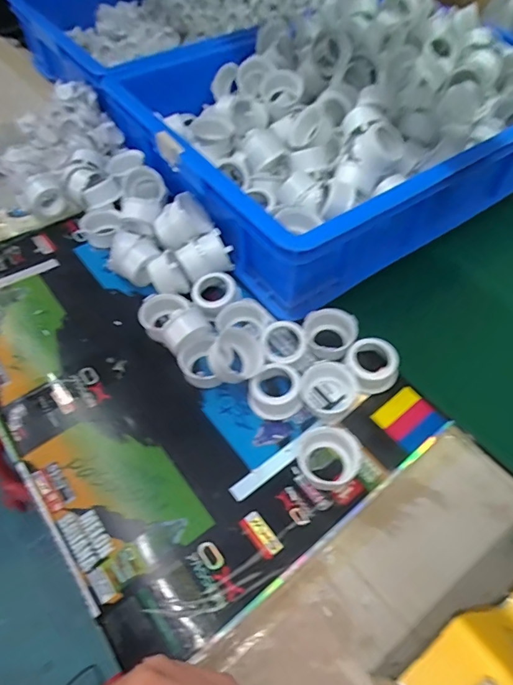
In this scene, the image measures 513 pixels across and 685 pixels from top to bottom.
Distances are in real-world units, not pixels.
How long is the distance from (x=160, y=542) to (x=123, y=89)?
542 mm

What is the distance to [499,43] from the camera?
2.130ft

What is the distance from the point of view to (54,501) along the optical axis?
389 mm

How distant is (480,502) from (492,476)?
30 millimetres

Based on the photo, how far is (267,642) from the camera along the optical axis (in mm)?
334

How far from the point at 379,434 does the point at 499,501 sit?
11.4cm

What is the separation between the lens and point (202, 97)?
69.7cm

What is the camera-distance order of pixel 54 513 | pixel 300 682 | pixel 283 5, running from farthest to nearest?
1. pixel 283 5
2. pixel 54 513
3. pixel 300 682

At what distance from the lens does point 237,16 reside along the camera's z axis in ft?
2.738

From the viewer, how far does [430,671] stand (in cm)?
26.1

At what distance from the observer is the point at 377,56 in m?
0.599

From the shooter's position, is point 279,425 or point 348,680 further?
point 279,425

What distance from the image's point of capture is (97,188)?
590 millimetres

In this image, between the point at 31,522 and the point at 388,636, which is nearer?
the point at 388,636

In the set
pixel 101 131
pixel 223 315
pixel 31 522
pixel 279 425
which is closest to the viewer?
pixel 279 425

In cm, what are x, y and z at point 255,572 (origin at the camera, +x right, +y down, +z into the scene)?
(-0.1, 18.6, 36.2)

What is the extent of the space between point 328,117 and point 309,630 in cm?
52.9

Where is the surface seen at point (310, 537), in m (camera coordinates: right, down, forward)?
(0.046, 0.166, 0.378)

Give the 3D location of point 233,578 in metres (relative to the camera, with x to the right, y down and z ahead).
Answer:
(-0.019, 0.189, 0.358)

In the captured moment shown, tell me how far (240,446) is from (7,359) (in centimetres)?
26.6

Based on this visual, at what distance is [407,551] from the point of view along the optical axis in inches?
14.69

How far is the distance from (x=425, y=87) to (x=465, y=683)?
635 millimetres

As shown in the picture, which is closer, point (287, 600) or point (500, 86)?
point (287, 600)
